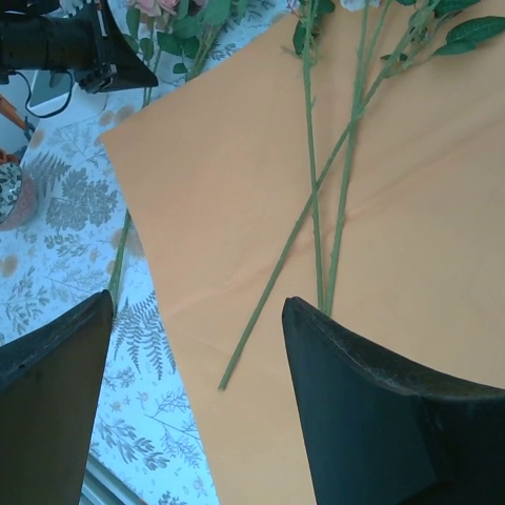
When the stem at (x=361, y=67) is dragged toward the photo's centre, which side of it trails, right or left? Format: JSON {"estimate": "right"}
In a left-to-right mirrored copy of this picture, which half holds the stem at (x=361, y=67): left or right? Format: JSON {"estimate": "left"}
